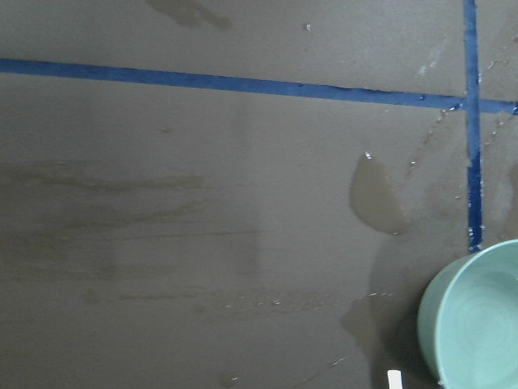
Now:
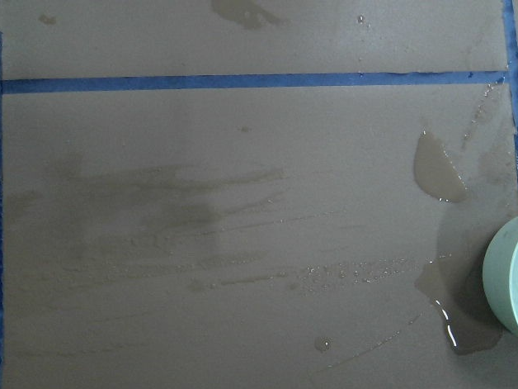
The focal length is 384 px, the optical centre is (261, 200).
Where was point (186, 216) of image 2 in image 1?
[88, 219]
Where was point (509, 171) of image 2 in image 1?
[458, 206]
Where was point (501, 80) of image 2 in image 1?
[457, 106]
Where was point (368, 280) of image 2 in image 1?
[286, 311]
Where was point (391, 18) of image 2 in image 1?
[341, 29]
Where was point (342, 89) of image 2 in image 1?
[280, 98]
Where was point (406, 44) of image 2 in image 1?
[354, 57]
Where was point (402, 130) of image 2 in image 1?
[342, 148]
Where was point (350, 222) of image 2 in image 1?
[273, 244]
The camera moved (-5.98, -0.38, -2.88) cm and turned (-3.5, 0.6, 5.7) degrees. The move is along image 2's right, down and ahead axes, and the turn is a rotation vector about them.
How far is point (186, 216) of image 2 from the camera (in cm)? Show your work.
Match in image 1: (88, 219)
Lens distortion: small
With the camera's turn undone = (88, 219) rotated by (3.5, -0.6, -5.7) degrees = (85, 213)
Disparity in x = 85 − 186 = -101 px
Pixels from centre = 85 − 261 = -176 px
Depth = (focal length × move right − pixels from centre × move ahead) ÷ disparity = (384 × (-5.98) − (-176) × (-2.88)) ÷ (-101) = (-2296.32 − 506.88) ÷ (-101) = -2803.2 ÷ (-101) = 27.8 cm
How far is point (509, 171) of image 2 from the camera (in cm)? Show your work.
Match in image 1: (458, 206)
Lens distortion: small
With the camera's turn undone = (458, 206) rotated by (3.5, -0.6, -5.7) degrees = (452, 163)
Disparity in x = 452 − 509 = -57 px
Pixels from centre = 452 − 261 = 191 px
Depth = (focal length × move right − pixels from centre × move ahead) ÷ disparity = (384 × (-5.98) − 191 × (-2.88)) ÷ (-57) = (-2296.32 − (-550.08)) ÷ (-57) = -1746.24 ÷ (-57) = 30.6 cm
